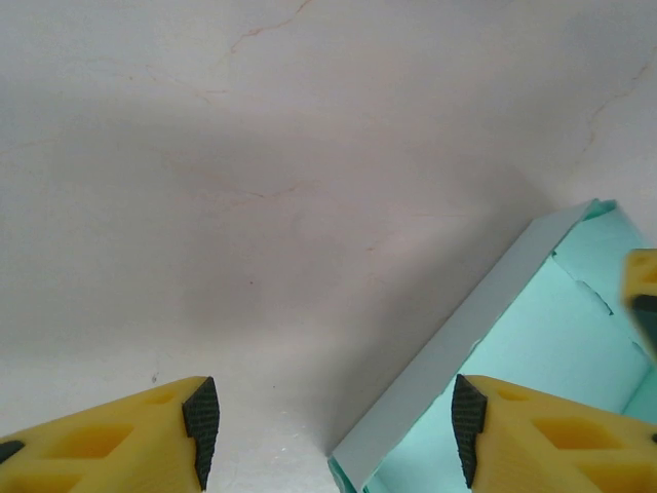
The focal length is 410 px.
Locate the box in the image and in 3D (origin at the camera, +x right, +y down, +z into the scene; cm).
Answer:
[553, 329], at (10.9, 4.0, 19.4)

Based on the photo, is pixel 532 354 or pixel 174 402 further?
pixel 532 354

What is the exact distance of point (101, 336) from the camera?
5.76 inches

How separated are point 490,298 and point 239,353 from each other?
0.348 feet

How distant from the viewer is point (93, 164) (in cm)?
15.3

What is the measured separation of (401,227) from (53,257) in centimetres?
13.8

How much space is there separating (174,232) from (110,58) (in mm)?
75

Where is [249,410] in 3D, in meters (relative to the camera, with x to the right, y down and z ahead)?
(-0.031, 0.064, 0.156)

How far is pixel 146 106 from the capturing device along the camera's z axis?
0.161 metres

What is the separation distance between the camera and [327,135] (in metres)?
0.178

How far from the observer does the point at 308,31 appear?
18.2 cm

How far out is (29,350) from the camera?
140 millimetres

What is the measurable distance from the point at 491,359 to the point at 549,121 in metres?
0.128

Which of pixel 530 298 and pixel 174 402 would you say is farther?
pixel 530 298

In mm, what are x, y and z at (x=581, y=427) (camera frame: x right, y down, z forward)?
(44, 32, 69)

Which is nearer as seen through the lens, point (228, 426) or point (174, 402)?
point (174, 402)

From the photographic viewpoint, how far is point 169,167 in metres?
0.160

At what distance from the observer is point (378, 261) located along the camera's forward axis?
177mm
